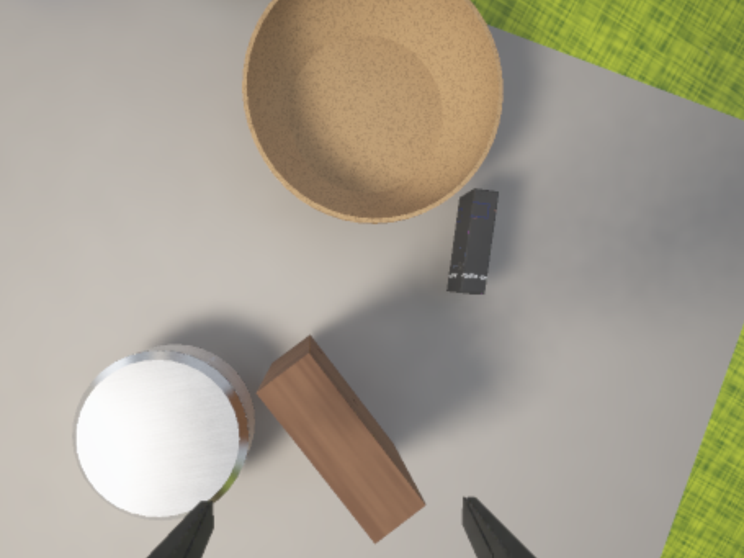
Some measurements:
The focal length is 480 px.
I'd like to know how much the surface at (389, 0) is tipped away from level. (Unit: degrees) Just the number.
54
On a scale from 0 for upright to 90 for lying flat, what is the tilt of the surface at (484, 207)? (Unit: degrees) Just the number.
90
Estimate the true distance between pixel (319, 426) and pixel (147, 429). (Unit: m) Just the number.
0.09
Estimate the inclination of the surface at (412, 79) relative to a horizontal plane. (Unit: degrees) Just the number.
0
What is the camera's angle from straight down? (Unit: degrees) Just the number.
7
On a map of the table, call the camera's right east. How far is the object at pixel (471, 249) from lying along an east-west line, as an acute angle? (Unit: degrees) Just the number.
83
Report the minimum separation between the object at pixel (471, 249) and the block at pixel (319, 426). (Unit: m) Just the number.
0.08
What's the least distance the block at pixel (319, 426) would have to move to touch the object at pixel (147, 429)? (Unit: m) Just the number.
0.02
